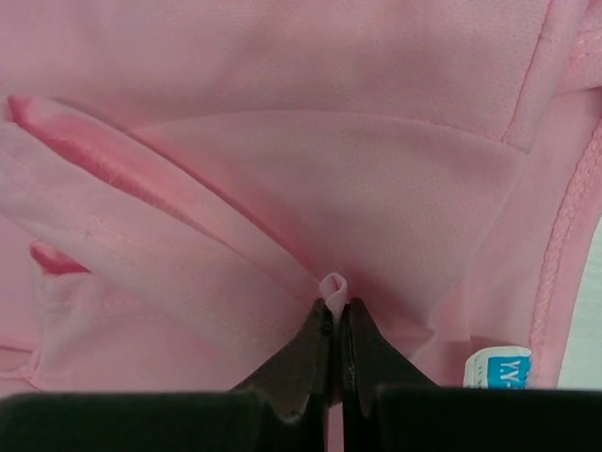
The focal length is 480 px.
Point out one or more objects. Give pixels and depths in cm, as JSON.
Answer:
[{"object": "blue-and-white label", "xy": [498, 370], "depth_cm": 14.9}]

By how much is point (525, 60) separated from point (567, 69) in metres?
0.012

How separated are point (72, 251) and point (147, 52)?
67 millimetres

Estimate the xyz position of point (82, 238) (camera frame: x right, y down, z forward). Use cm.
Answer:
(-6.9, 0.4, 15.7)

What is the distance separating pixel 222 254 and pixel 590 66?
11.7 cm

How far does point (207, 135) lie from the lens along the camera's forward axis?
0.153 m

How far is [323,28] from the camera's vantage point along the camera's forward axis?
0.137 metres

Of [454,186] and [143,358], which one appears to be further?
[143,358]

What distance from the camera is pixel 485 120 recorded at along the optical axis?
0.427 feet

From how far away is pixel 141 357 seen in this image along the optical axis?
177mm

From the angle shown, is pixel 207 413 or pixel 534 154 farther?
pixel 534 154

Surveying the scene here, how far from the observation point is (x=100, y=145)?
15.9 cm

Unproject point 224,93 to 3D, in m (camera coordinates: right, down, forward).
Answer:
(-0.023, -0.040, 0.150)

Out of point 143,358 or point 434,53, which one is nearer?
point 434,53

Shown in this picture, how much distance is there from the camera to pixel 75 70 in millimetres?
160

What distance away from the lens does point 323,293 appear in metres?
0.146

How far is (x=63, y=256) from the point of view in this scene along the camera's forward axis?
17.3 cm

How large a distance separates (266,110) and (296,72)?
0.015m
